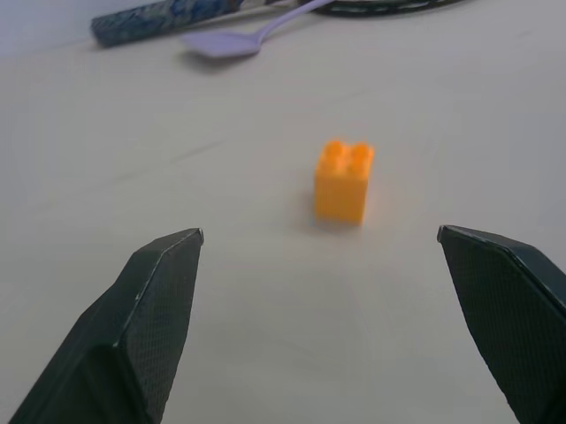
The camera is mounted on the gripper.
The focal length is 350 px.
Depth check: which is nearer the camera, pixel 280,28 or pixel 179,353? Pixel 179,353.
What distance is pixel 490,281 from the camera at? 76 mm.
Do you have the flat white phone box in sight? No.
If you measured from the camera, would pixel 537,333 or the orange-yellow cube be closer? Pixel 537,333.
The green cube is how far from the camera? No green cube in view.
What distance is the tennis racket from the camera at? No tennis racket in view.
